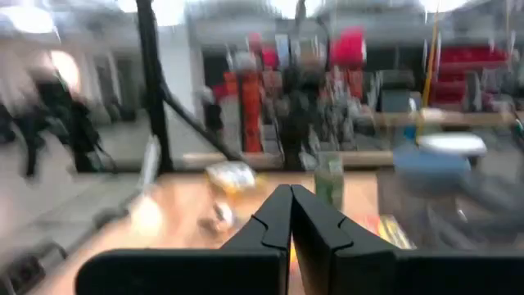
Measured at the fingertips, my distance to the green-lidded spice jar is 38 cm.
